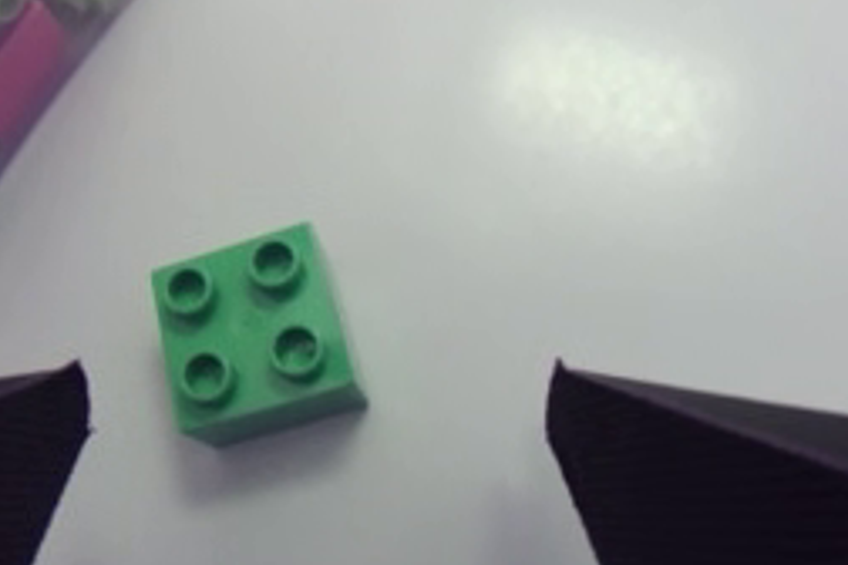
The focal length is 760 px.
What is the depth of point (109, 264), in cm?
16.2
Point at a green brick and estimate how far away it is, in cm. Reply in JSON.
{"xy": [254, 334], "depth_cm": 12.8}
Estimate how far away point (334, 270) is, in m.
0.15
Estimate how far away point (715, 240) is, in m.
0.14
